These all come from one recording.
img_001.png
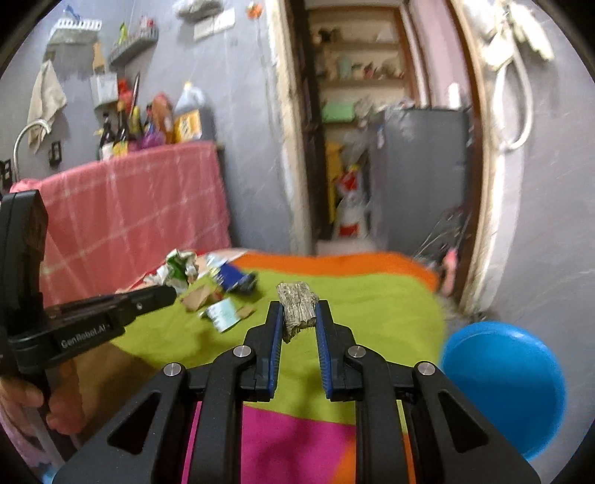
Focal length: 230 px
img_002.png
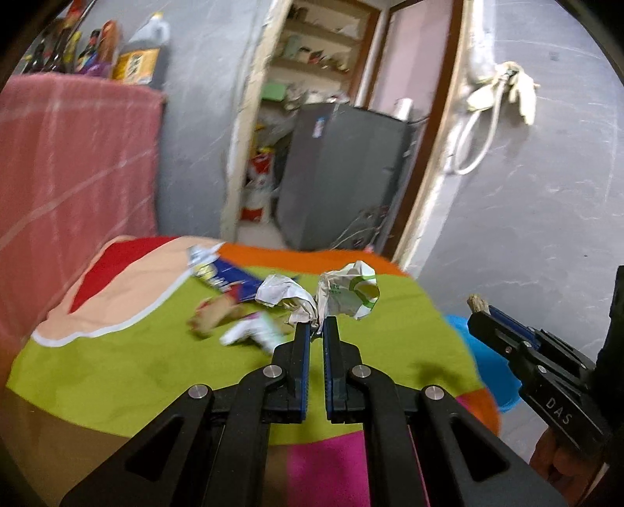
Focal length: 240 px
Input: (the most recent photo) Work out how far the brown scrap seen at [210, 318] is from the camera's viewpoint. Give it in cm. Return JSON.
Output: {"value_cm": 20.3}
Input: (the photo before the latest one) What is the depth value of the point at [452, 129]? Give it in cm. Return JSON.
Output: {"value_cm": 78.0}
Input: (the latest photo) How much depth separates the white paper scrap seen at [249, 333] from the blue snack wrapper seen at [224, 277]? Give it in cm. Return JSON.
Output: {"value_cm": 5.5}
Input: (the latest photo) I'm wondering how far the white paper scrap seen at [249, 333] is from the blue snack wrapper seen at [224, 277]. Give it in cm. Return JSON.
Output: {"value_cm": 8.4}
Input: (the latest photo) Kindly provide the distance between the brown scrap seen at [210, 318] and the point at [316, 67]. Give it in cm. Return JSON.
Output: {"value_cm": 201.6}
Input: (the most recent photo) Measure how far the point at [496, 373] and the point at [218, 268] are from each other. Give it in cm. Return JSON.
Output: {"value_cm": 58.6}
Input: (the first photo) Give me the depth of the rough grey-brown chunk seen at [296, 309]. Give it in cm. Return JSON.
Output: {"value_cm": 12.0}
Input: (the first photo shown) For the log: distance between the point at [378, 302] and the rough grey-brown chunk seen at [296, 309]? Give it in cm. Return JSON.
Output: {"value_cm": 15.6}
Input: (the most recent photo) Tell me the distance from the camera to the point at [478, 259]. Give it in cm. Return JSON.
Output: {"value_cm": 74.1}
